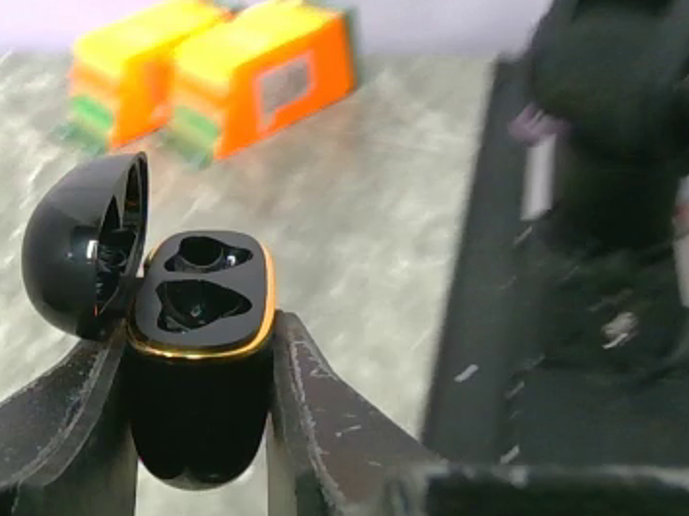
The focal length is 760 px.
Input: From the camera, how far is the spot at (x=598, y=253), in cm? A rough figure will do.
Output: 42
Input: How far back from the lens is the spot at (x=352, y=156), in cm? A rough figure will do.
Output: 54
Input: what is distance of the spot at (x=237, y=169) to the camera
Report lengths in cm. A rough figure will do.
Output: 54
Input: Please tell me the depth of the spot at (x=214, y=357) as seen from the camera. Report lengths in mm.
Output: 113
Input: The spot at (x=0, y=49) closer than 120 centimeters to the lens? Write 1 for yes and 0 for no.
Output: 1
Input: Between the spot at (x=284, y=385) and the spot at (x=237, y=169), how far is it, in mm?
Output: 448
